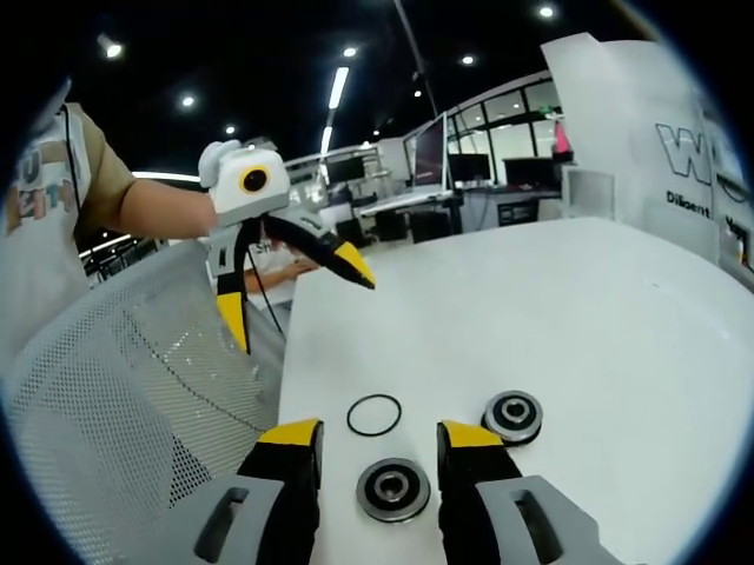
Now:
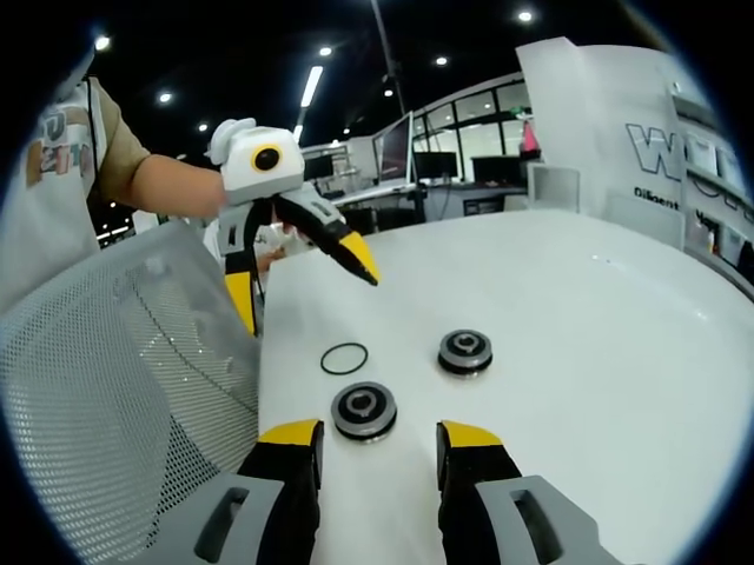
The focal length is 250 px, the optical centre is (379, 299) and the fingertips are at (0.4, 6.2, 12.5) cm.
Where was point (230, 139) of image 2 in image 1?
[218, 162]
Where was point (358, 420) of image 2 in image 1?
[387, 506]
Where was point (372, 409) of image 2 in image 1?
[404, 494]
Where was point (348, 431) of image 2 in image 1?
[376, 516]
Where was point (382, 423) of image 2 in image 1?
[414, 508]
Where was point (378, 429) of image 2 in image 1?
[409, 514]
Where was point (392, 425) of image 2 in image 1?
[424, 507]
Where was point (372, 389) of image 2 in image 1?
[404, 468]
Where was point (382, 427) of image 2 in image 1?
[413, 512]
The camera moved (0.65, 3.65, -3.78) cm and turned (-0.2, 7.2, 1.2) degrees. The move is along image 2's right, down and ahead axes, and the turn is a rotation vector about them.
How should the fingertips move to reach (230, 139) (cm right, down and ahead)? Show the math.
Match in image 1: (218, 162)
Lens distortion: too large to triangulate
Estimated depth: about 15.7 cm
Right of the camera: about -13.2 cm
Down from the camera: about -14.1 cm
Offset = (right, down, depth) - fingertips = (-13.2, -14.1, 15.7) - (0.4, 6.2, 12.5) = (-13.6, -20.3, 3.2) cm
Would closing now pinch that exact spot? no
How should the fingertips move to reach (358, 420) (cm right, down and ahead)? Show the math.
Match in image 1: (387, 506)
Lens distortion: too large to triangulate
Estimated depth: about 13.6 cm
Right of the camera: about -1.2 cm
Down from the camera: about 7.2 cm
Offset = (right, down, depth) - fingertips = (-1.2, 7.2, 13.6) - (0.4, 6.2, 12.5) = (-1.6, 1.0, 1.1) cm
Would closing now pinch that exact spot? maybe
